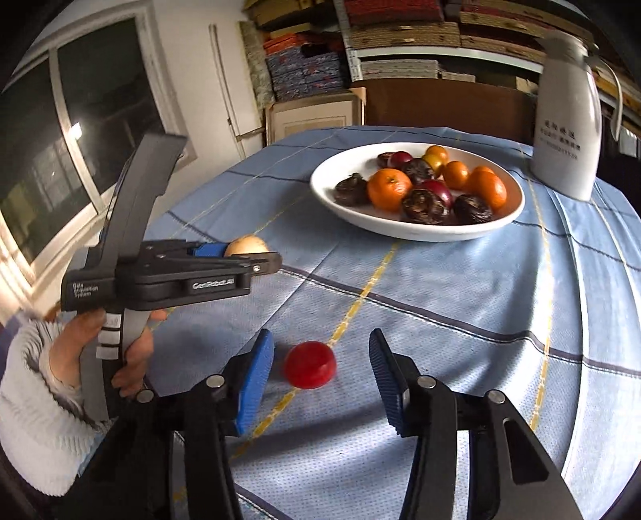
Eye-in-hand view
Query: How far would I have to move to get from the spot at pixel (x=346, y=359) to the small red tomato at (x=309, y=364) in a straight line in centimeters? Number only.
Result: 3.3
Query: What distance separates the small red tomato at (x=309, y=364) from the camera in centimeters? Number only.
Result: 13.0
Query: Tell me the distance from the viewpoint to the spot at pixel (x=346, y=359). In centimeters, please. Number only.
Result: 15.4
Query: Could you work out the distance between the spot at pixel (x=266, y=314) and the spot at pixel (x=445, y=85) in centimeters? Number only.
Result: 123.6
